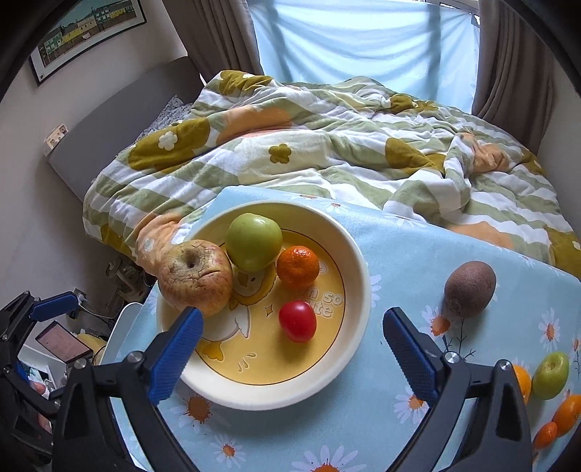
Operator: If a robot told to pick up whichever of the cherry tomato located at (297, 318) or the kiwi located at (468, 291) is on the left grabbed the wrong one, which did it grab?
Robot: The kiwi
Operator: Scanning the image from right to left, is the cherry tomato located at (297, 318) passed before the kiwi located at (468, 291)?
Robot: No
